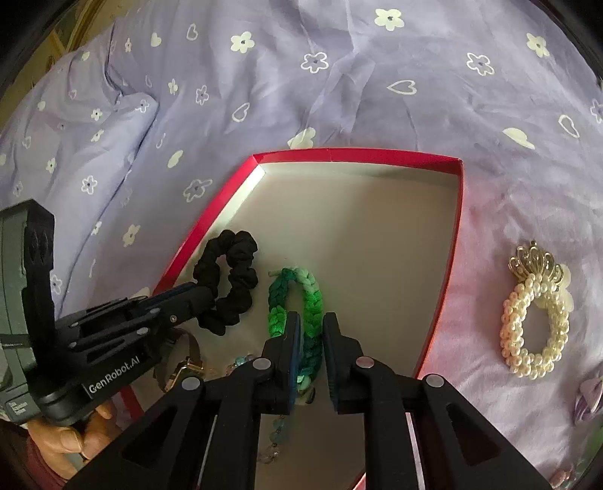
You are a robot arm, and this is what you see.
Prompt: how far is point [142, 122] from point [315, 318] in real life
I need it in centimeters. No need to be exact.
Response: As the crow flies, point [315, 318] to point [142, 122] is 64 cm.

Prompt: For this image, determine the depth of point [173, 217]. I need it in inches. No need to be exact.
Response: From where the picture was taken, point [173, 217] is about 10 in away.

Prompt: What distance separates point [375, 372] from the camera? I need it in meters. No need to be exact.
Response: Point [375, 372] sits 0.07 m from the camera.

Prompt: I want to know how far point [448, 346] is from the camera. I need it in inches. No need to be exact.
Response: The camera is separated from point [448, 346] by 4 in.

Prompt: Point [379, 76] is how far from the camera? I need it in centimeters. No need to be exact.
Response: The depth of point [379, 76] is 22 cm.

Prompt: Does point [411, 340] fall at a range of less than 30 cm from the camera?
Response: Yep

